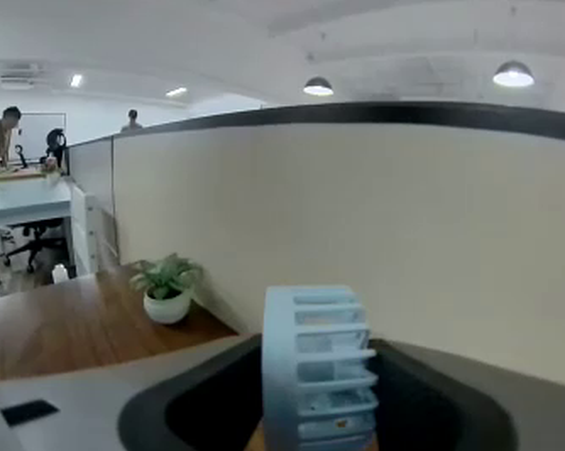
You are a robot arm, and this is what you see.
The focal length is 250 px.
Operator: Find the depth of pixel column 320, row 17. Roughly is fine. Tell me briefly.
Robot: The depth is 344cm.
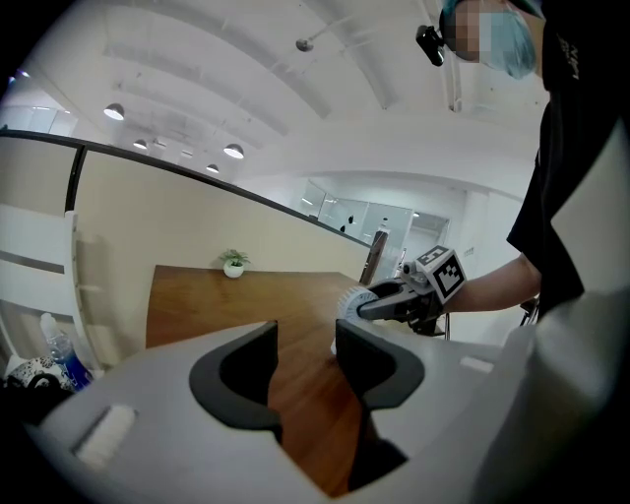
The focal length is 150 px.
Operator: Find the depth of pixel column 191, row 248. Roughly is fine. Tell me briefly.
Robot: The depth is 37cm.
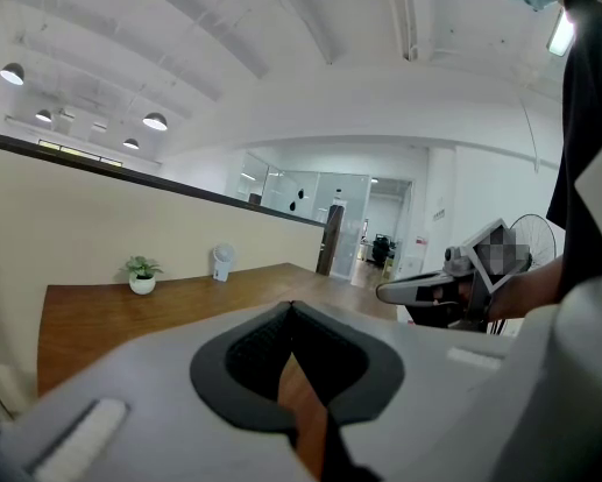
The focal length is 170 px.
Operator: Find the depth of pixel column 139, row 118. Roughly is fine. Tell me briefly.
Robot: The depth is 283cm.
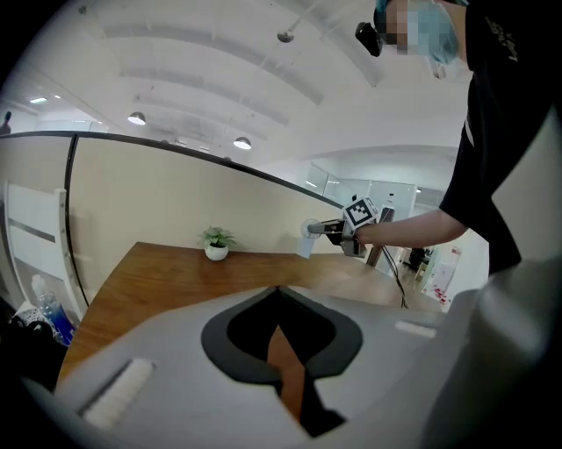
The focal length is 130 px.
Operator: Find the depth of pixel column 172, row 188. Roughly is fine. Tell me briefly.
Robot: The depth is 29cm.
